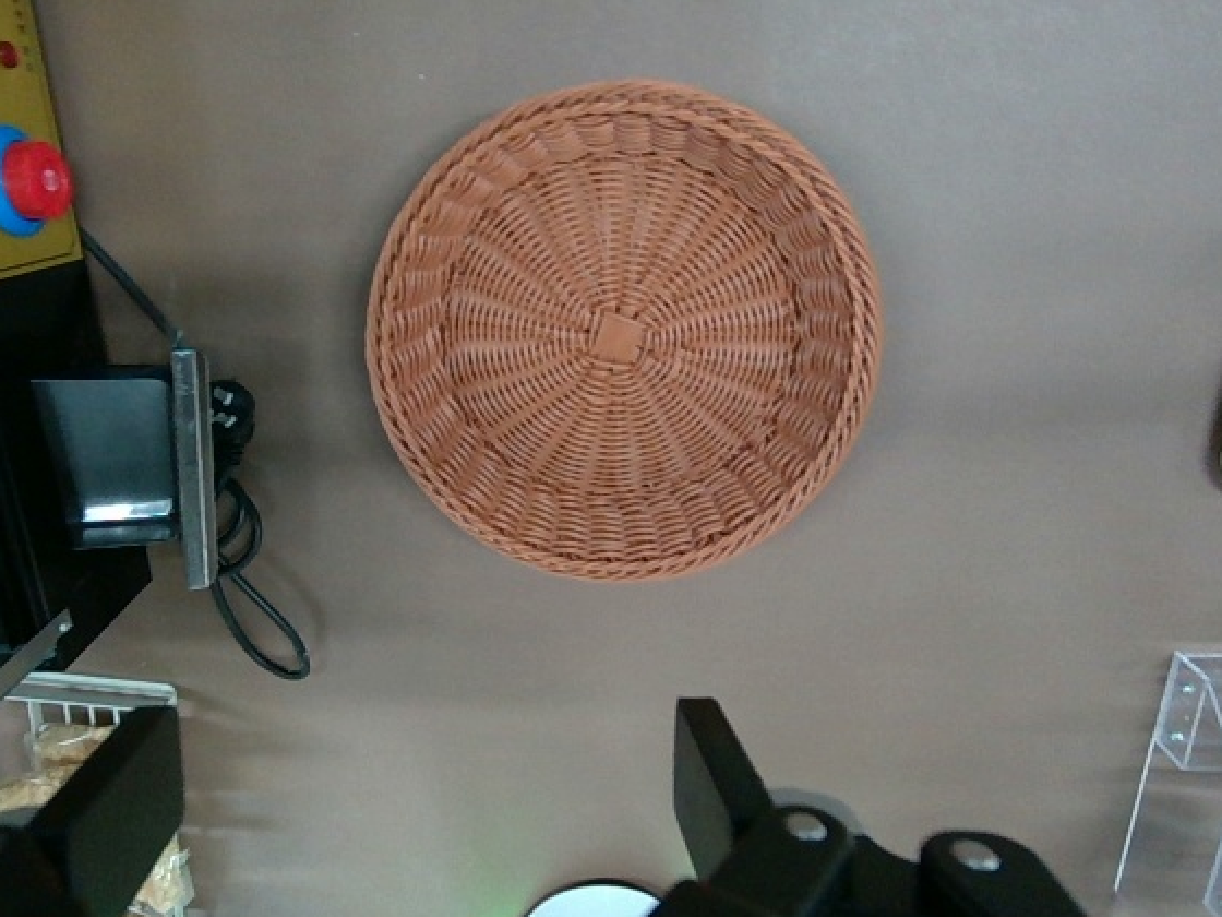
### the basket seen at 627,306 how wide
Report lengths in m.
approx. 0.290 meters

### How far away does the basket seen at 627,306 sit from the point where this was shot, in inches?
approx. 20.3 inches

